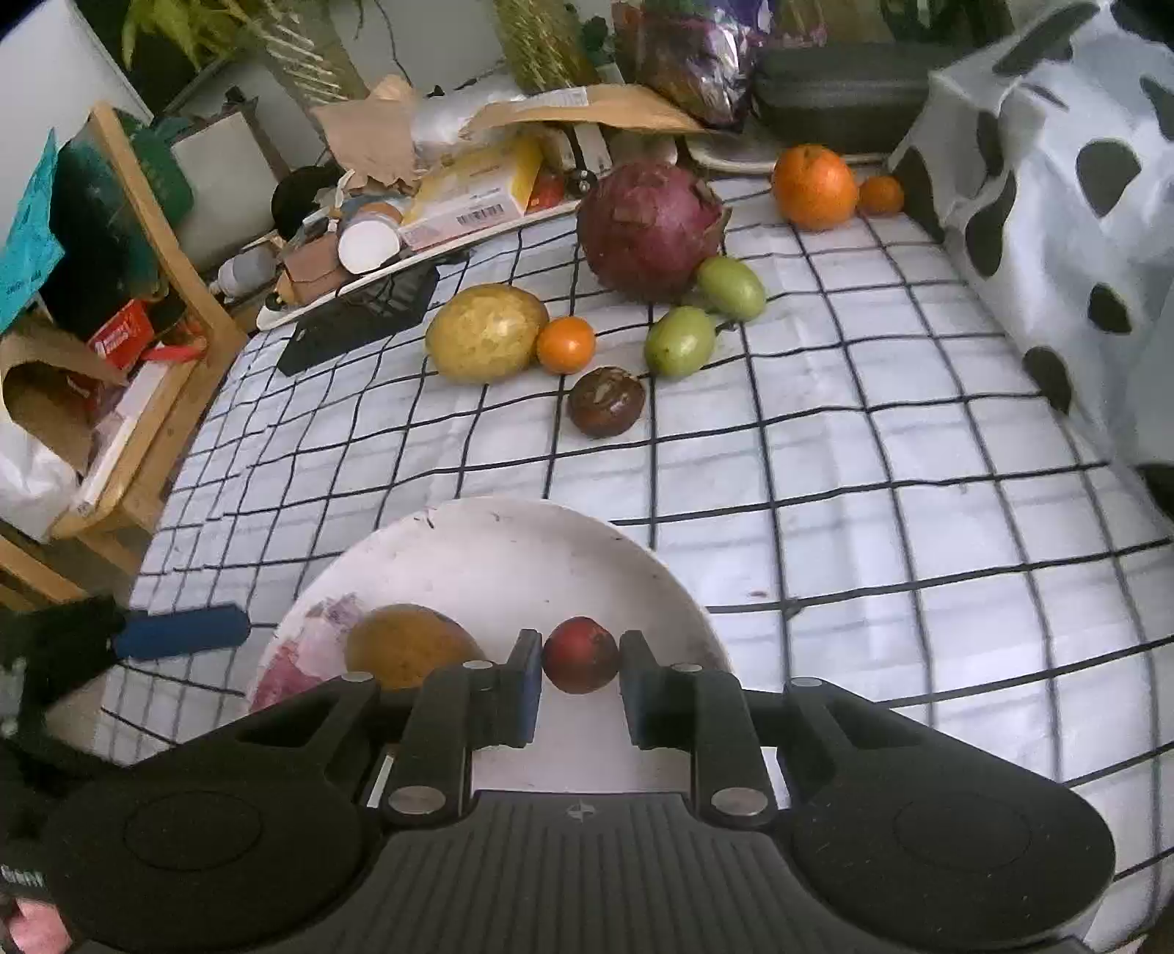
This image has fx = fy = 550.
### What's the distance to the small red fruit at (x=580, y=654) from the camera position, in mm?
138 millimetres

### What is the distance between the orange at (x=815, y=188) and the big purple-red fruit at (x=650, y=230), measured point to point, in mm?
107 millimetres

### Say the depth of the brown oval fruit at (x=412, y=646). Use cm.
17.0 centimetres

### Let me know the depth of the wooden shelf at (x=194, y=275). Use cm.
69.1 centimetres

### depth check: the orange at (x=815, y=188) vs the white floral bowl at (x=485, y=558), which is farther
the orange

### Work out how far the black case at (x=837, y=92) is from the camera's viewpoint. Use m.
0.241 metres

